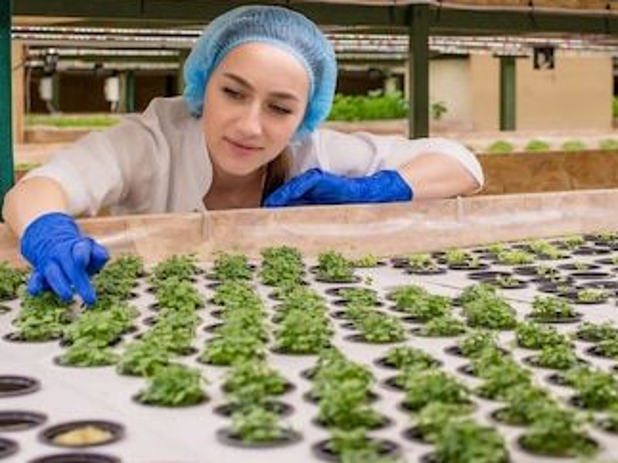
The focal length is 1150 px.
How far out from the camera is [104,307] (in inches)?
116

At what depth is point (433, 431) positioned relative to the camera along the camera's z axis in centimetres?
184

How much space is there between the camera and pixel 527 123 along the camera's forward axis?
16.1m

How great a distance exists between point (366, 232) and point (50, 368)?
6.21ft

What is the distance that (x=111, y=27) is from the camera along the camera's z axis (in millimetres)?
8407

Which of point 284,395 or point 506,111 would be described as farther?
point 506,111

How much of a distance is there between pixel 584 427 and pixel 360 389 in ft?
1.25

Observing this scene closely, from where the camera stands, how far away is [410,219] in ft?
13.8

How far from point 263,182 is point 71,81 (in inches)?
894

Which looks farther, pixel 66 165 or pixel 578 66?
pixel 578 66

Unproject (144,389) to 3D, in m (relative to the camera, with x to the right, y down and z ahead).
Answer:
(-0.30, 0.29, 2.12)

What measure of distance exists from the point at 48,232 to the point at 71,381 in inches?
38.0

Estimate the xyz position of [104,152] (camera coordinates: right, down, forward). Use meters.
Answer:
(-0.72, -0.28, 4.04)

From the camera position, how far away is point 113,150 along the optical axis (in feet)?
13.5

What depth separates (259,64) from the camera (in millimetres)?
3846

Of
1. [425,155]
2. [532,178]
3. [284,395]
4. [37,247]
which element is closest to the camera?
[284,395]

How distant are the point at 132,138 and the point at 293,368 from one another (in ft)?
6.76

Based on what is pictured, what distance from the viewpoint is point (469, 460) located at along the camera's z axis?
1.67 meters

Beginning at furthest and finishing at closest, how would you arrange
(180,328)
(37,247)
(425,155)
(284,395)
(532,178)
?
(532,178) → (425,155) → (37,247) → (180,328) → (284,395)

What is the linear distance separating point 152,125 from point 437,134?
29.2 ft

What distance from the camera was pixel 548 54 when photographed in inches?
440

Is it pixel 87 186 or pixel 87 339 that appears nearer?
pixel 87 339

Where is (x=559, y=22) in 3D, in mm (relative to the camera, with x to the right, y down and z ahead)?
(1890, -1580, 8717)
